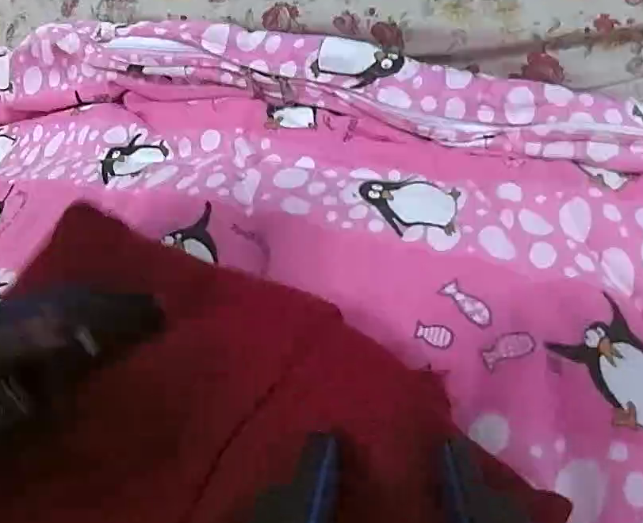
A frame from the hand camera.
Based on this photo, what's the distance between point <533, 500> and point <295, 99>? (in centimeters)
about 24.7 centimeters
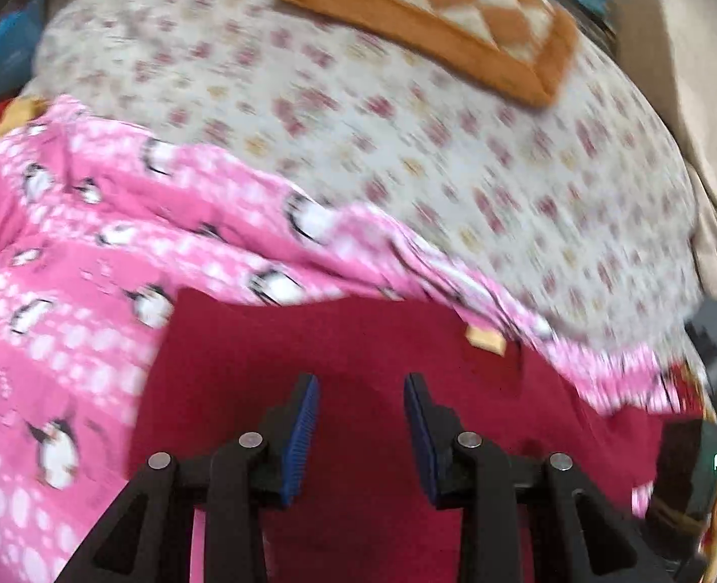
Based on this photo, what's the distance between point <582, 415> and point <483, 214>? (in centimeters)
about 27.4 centimeters
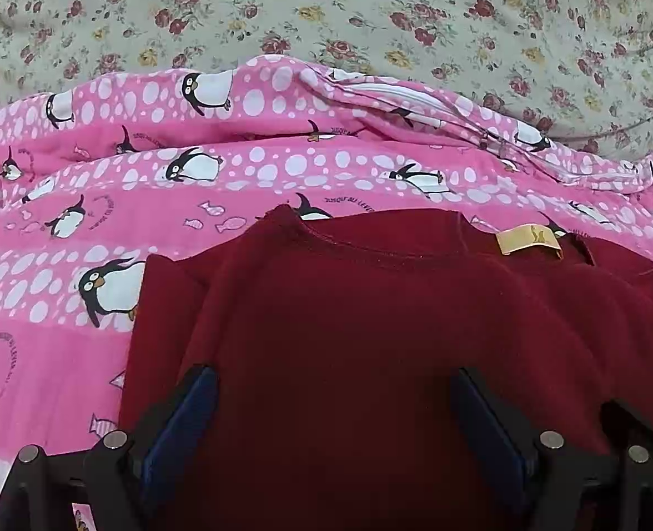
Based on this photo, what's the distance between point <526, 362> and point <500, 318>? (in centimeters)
about 2.1 centimeters
